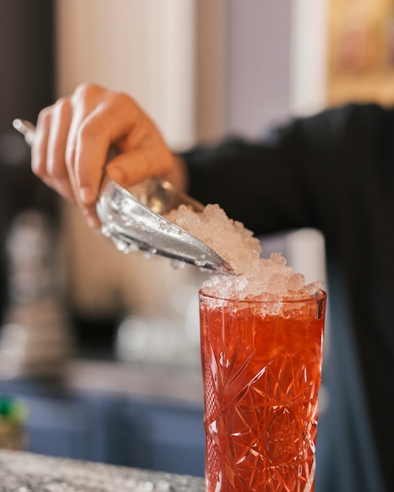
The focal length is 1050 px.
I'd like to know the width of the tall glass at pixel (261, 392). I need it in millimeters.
69 millimeters
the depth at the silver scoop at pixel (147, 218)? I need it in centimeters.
67.3 centimeters
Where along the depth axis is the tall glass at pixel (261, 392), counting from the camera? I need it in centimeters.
64.5 centimeters
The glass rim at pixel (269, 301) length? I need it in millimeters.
79 millimeters
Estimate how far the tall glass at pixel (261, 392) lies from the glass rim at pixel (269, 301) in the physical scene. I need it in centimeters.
5.9 centimeters
